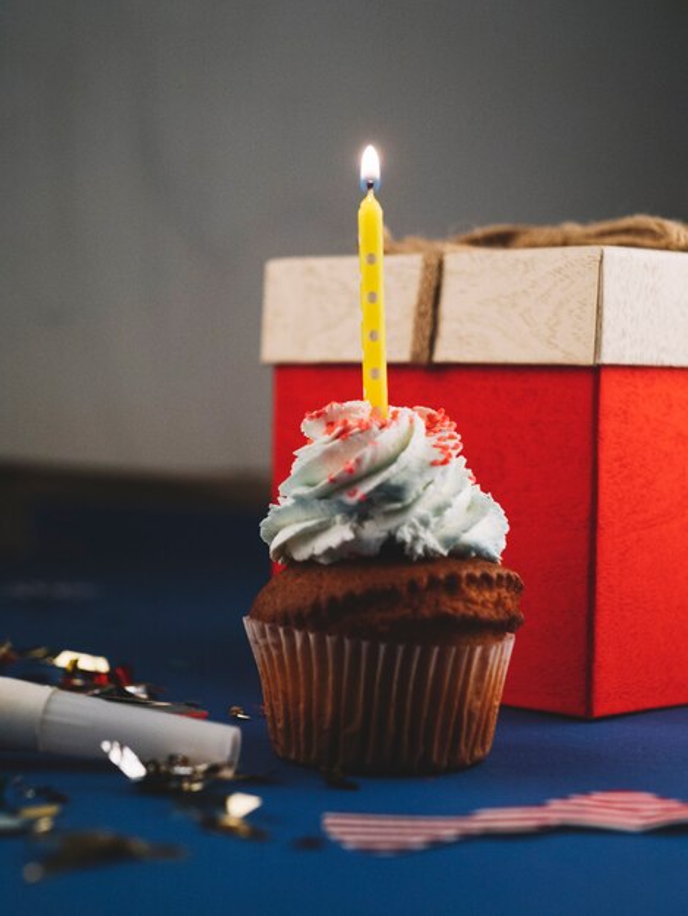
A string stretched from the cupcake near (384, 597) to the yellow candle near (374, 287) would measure 7.6 centimeters.
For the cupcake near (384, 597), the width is 6.3 centimeters.
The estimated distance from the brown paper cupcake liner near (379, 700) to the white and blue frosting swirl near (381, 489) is 5.0 centimeters.
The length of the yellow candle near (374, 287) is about 6.6 centimeters.
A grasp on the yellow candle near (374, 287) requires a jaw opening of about 0.5 centimeters.
